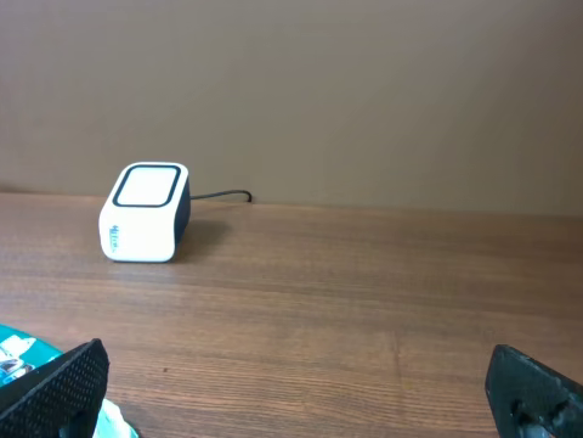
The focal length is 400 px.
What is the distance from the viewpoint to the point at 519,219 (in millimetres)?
596

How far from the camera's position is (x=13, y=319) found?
0.383 metres

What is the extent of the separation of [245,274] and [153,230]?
0.119 metres

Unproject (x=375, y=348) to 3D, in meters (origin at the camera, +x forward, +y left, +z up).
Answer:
(0.352, -0.076, -0.116)

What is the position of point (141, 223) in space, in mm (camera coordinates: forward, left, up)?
(458, 173, -5)

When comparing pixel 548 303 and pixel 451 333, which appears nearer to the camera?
pixel 451 333

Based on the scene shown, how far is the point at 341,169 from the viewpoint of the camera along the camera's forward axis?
0.610 metres

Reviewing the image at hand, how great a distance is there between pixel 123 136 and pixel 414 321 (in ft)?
1.659

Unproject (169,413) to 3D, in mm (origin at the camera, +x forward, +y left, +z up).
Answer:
(290, 89, -142)

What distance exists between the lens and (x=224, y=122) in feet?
1.947

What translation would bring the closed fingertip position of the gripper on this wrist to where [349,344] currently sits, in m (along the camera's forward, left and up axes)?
(0.260, -0.051, -0.079)

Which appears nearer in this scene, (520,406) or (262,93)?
(520,406)

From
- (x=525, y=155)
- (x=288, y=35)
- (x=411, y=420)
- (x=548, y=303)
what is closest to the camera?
(x=411, y=420)

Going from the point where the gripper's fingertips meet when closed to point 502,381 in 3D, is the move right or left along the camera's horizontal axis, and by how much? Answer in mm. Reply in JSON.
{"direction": "right", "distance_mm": 46}

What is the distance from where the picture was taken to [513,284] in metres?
0.442

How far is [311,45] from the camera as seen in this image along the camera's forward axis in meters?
0.532

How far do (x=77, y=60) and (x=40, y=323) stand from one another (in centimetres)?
38.8

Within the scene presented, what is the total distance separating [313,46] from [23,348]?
18.49 inches

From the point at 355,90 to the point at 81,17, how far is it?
39.2cm

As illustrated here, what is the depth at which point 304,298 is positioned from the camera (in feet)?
1.365

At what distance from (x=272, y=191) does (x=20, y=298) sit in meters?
0.363

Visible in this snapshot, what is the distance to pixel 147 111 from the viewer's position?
0.597 metres

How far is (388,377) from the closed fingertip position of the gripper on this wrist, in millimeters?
258

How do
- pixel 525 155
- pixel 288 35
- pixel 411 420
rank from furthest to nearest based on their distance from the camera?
pixel 525 155, pixel 288 35, pixel 411 420

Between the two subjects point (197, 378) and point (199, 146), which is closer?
point (197, 378)

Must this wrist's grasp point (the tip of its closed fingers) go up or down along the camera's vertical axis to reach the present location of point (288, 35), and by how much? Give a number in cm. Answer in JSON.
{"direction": "up", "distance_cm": 28.1}

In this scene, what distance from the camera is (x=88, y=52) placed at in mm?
565
